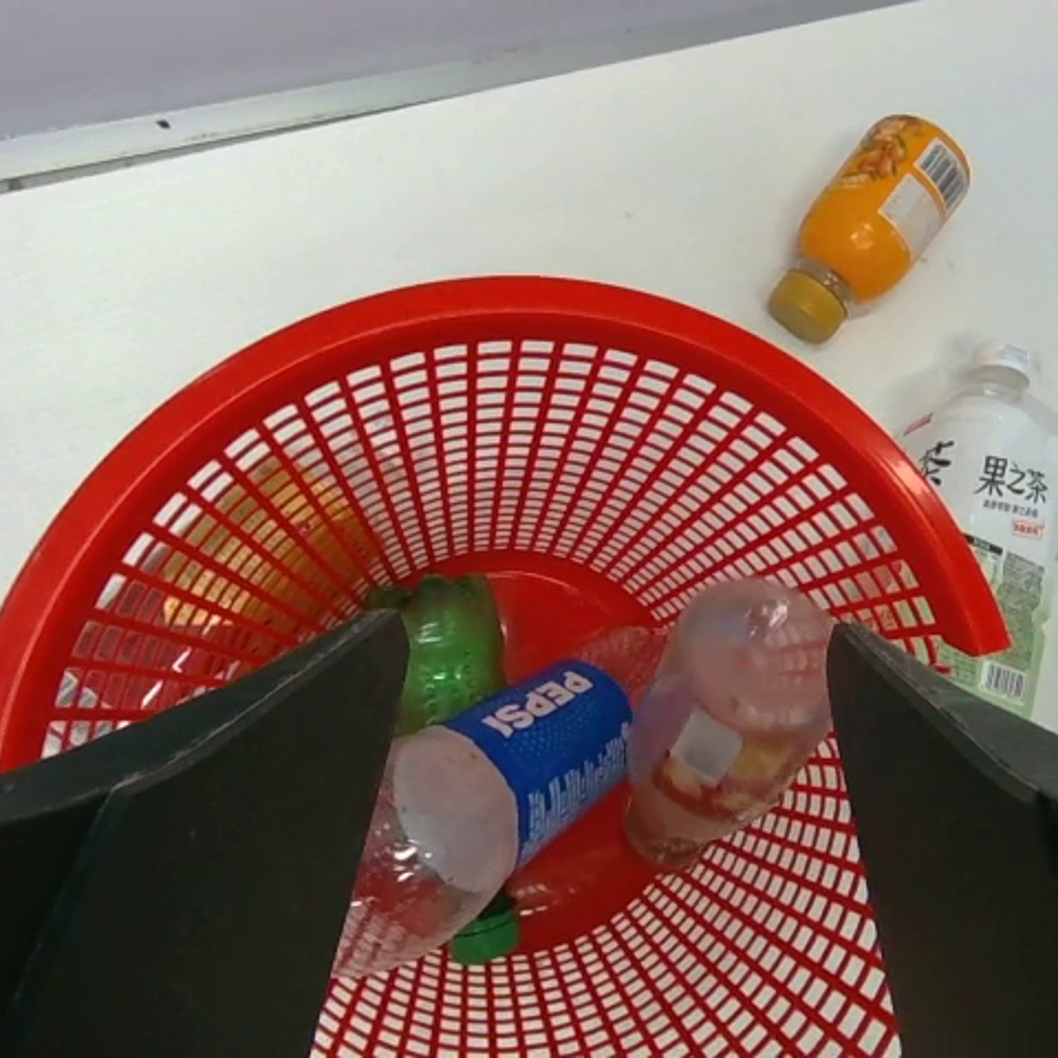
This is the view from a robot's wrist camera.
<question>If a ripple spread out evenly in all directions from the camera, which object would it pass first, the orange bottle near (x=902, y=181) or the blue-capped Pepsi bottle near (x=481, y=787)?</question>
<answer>the blue-capped Pepsi bottle</answer>
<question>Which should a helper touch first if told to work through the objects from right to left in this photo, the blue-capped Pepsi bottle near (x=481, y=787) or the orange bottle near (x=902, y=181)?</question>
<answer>the orange bottle</answer>
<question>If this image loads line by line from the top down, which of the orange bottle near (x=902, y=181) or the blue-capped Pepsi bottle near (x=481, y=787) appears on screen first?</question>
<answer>the orange bottle</answer>
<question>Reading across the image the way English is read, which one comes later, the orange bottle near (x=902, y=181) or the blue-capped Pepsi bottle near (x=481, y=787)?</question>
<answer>the orange bottle</answer>
